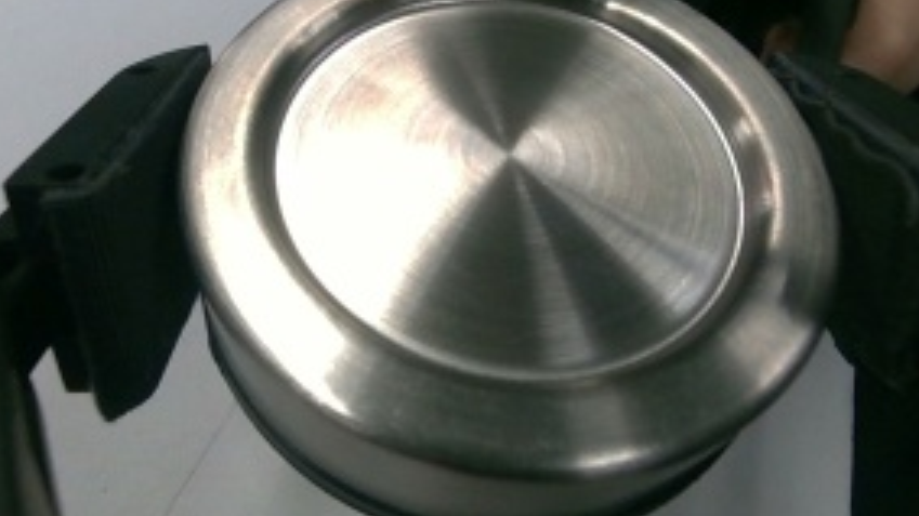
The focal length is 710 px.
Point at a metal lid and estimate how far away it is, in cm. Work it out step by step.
Location: (511, 202)
Opposite edges: (206, 277), (826, 189)
Size in pixels = sqrt((826 - 206)^2 + (277 - 189)^2) = 626 px
Physical size ≈ 7.2 cm
Depth = focal length * physical size / size in pixels = 710 * 7.2 / 626 = 8.2 cm
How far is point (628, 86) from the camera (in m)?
0.094
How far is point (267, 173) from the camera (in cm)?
8.2
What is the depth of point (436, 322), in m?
0.073
